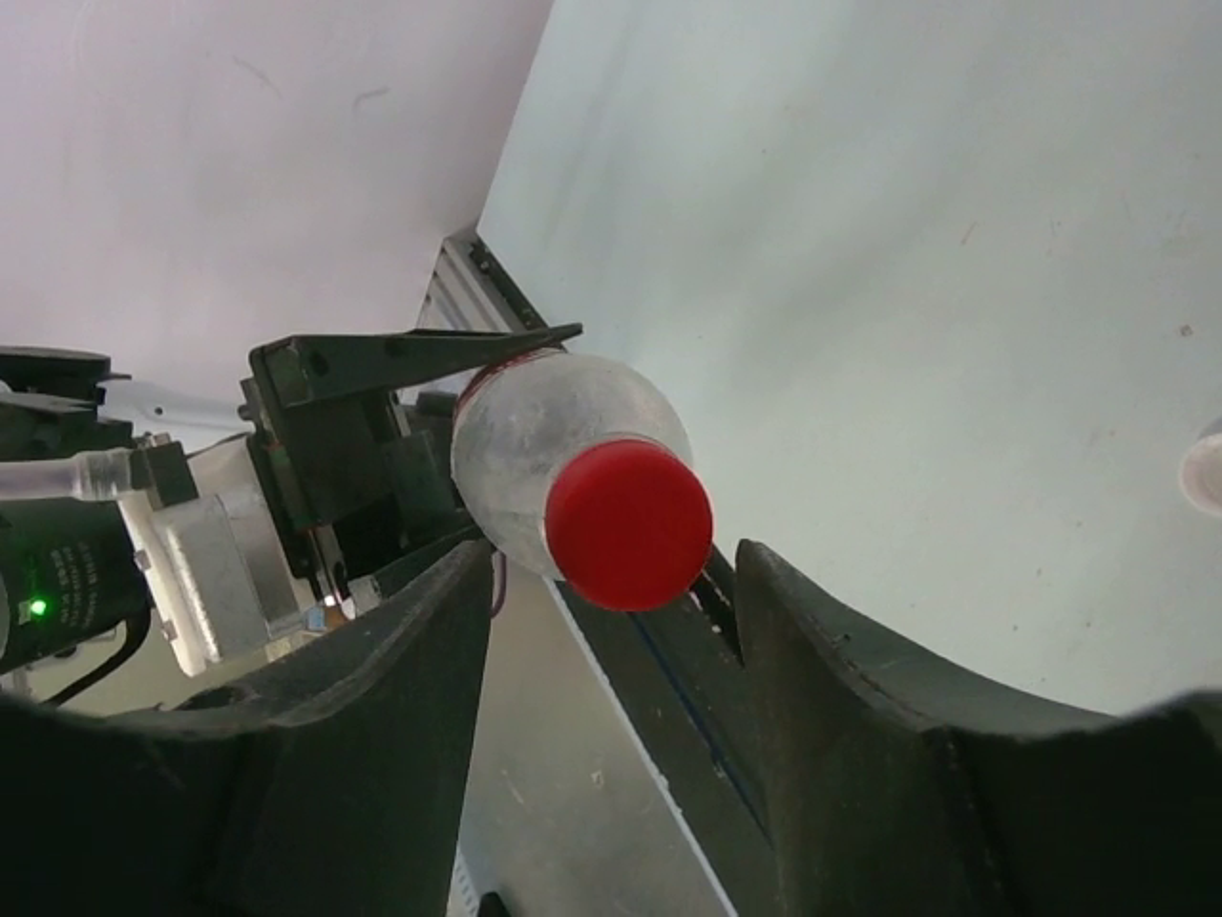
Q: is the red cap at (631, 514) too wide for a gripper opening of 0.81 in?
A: Yes
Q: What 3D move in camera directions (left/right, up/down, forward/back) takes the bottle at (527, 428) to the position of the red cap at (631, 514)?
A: 1.1 in to the right / 0.7 in down / 2.6 in back
